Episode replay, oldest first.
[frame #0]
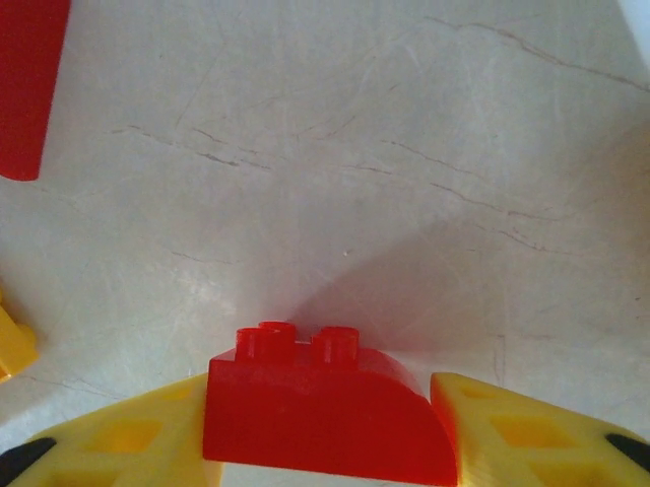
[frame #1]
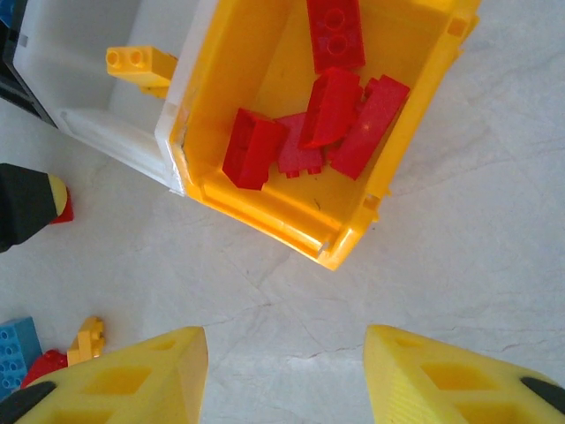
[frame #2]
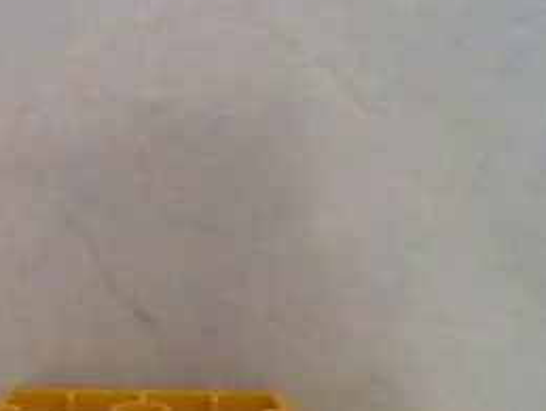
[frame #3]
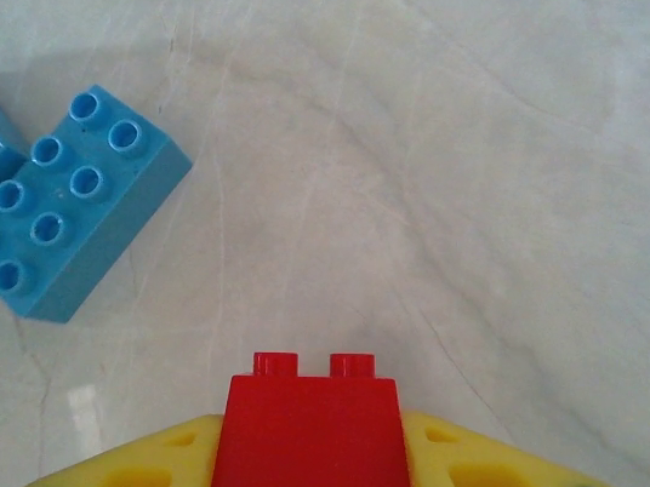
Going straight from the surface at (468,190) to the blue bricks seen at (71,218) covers 112mm.
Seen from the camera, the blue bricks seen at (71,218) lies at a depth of 127mm.
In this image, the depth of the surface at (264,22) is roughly 160mm.
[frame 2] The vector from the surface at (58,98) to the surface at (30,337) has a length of 28mm.
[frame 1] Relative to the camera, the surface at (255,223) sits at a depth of 236mm.
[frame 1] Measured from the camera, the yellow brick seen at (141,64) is 201mm away.
